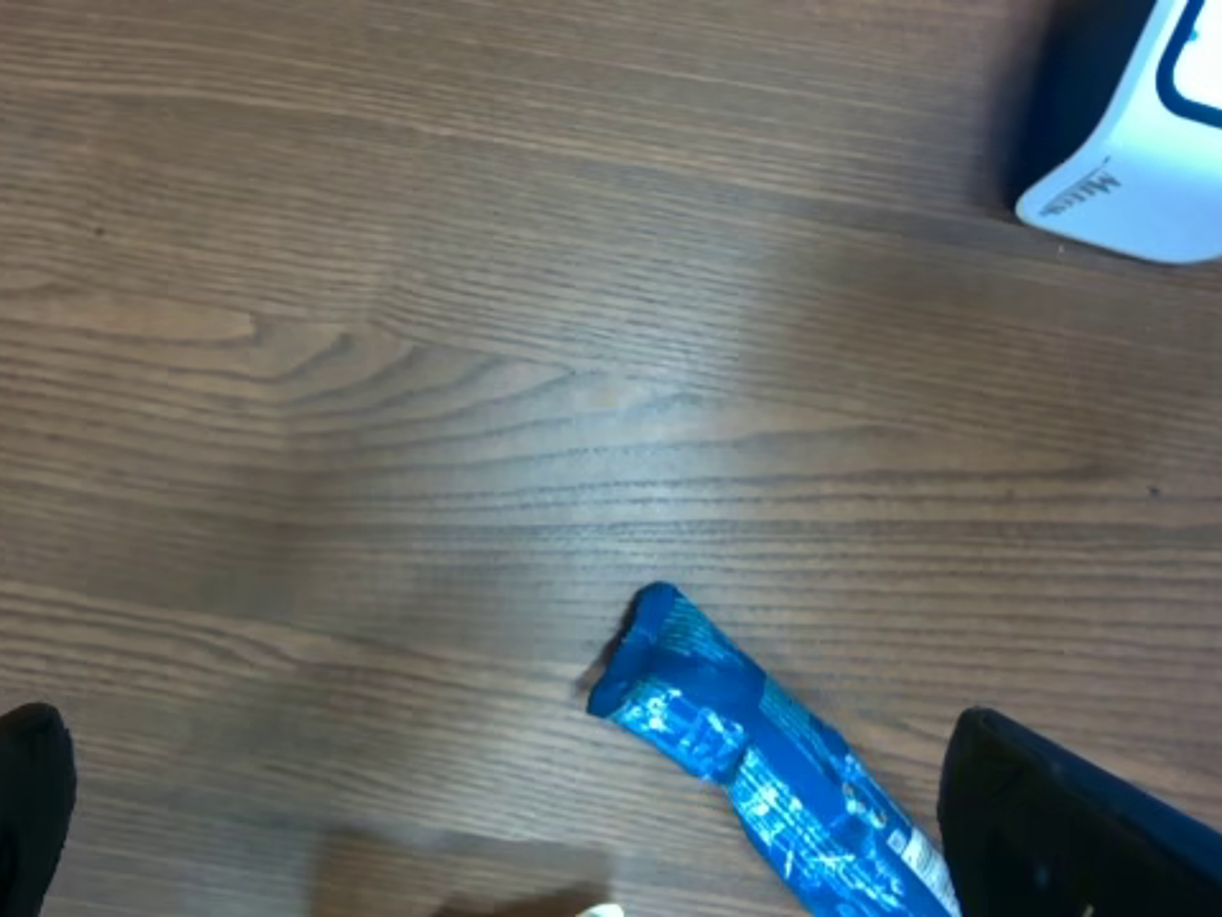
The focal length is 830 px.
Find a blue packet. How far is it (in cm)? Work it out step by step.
Location: (683, 689)
Opposite edges: (742, 818), (827, 723)
Span in pixels = sqrt((827 - 742)^2 + (818 - 723)^2) = 127 px
True span ≈ 4.9 cm
Depth = focal length * true span / span in pixels = 830 * 4.9 / 127 = 32.0 cm
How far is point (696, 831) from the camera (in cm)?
33.8
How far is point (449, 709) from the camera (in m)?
0.34
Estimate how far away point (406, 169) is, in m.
0.35
